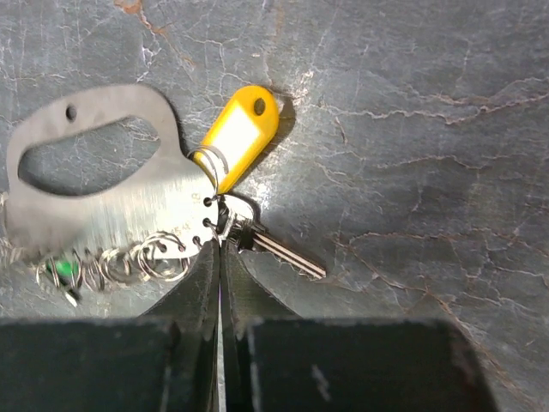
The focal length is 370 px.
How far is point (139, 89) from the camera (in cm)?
16.2
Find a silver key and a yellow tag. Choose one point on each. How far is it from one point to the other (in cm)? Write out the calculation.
Silver key: pixel (274, 245), depth ≈ 14.7 cm
Yellow tag: pixel (238, 136), depth ≈ 13.4 cm
Gap across the image ≈ 4.3 cm
Depth gap = 14.7 − 13.4 = 1.3 cm
Total distance = √(gap across the image² + depth gap²) = √(4.3² + 1.3²) = 4.5 cm
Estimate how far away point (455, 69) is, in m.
0.106
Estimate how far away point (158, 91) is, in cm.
15.7
